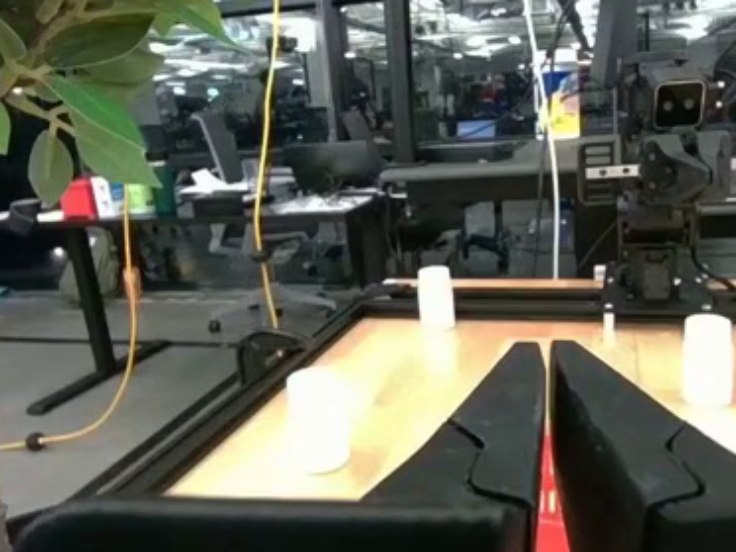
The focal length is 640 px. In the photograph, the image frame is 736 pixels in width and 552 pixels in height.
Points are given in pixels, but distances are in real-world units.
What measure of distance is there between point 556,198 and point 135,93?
902 millimetres

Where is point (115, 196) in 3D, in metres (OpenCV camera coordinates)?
(-0.918, -0.297, 2.525)

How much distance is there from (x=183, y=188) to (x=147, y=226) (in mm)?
249

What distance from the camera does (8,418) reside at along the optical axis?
287.2 centimetres

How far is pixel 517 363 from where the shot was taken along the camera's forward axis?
92 millimetres

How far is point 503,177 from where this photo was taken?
43.85 inches

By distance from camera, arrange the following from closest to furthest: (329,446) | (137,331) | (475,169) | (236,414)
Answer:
1. (329,446)
2. (236,414)
3. (475,169)
4. (137,331)

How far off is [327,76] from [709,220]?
266.4 centimetres

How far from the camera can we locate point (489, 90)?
9.854 ft

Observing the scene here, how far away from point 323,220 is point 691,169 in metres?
1.856

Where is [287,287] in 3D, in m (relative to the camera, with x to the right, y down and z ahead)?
(-0.434, 0.064, 3.732)

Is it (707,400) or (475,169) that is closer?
(707,400)

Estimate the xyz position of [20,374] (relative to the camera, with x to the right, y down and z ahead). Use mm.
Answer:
(-1657, 475, 3387)

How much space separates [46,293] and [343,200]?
316.1 cm

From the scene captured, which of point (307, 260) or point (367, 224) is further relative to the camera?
point (307, 260)

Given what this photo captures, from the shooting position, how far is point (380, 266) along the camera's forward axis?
2.720 metres

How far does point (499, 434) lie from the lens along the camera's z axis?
0.069m

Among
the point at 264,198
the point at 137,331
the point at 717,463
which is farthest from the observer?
the point at 137,331

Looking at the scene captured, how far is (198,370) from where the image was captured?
316.4 cm

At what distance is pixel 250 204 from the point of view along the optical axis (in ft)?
8.190

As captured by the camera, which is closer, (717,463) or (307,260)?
(717,463)

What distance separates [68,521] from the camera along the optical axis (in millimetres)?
39

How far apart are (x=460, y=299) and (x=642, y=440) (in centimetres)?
78.1
